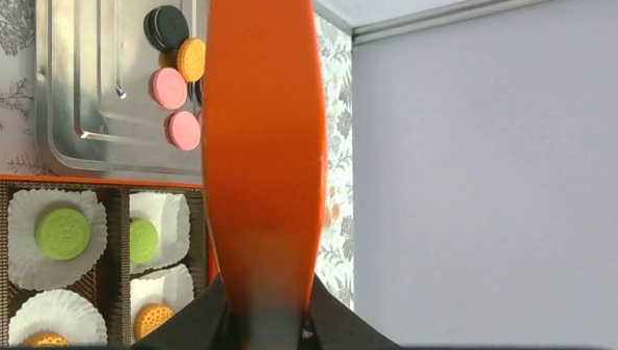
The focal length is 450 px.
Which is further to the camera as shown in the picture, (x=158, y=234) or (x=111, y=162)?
(x=158, y=234)

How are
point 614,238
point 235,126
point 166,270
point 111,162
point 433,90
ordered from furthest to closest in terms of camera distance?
1. point 433,90
2. point 614,238
3. point 166,270
4. point 111,162
5. point 235,126

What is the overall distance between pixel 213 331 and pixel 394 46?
36.71 inches

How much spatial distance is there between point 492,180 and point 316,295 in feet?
2.629

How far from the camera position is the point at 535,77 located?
81.3 cm

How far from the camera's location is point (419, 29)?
92.0 centimetres

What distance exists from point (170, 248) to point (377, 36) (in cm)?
66.2

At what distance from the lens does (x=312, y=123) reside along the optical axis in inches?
2.50

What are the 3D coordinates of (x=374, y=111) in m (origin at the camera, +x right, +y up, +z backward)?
(0.135, 0.131, -0.961)

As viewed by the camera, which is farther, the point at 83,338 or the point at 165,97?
the point at 165,97

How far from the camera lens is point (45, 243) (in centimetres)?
35.4

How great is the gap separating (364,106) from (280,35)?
0.921 m

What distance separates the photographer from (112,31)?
1.437 feet

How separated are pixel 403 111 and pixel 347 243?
29.2 centimetres

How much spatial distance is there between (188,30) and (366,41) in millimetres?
535

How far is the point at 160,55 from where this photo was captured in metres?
0.490

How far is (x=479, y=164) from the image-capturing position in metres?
0.850

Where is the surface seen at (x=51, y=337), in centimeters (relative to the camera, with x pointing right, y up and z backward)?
(-21.6, -13.5, -34.9)

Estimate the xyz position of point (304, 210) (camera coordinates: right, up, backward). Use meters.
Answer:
(-0.001, -0.005, -0.067)

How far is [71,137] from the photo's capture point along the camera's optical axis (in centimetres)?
39.0

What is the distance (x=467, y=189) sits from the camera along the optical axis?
857 millimetres

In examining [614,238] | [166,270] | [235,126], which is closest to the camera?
[235,126]

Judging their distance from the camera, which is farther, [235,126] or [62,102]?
[62,102]
